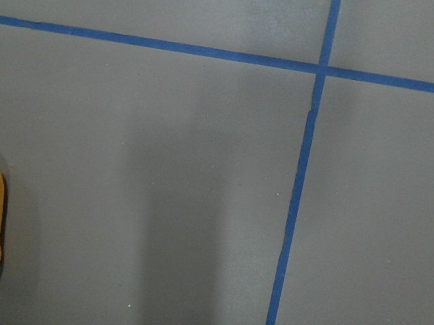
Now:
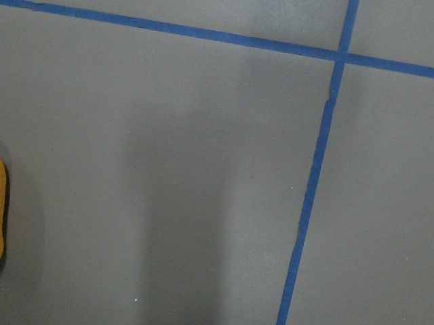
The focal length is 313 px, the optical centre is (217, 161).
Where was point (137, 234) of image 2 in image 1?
[130, 241]
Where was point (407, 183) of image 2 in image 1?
[387, 188]
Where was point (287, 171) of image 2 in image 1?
[273, 178]
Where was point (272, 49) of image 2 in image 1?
[257, 63]
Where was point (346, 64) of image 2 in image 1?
[326, 76]
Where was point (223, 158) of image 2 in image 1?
[212, 167]
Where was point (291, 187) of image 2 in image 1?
[278, 193]
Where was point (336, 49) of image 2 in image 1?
[317, 62]
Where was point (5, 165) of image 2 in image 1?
[4, 176]
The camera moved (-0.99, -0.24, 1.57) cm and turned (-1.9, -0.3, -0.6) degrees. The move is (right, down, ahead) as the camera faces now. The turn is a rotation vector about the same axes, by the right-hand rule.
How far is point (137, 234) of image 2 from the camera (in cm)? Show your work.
Same point in image 1: (130, 241)
Lens distortion: small
With the camera's turn undone = (130, 241) rotated by (1.9, 0.3, 0.6) degrees = (132, 229)
Disparity in x = 132 − 137 = -5 px, too small to triangulate
Depth ≈ 34.8 cm
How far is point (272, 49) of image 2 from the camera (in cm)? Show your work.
Same point in image 1: (257, 63)
Lens distortion: small
With the camera's turn undone = (257, 63) rotated by (1.9, 0.3, 0.6) degrees = (260, 52)
Disparity in x = 260 − 272 = -12 px
Pixels from centre = 260 − 217 = 43 px
Depth = (focal length × move right − pixels from centre × move ahead) / disparity = (313 × (-0.99) − 43 × 1.57) / (-12) = (-309.87 − 67.51) / (-12) = -377.38 / (-12) = 31.4 cm
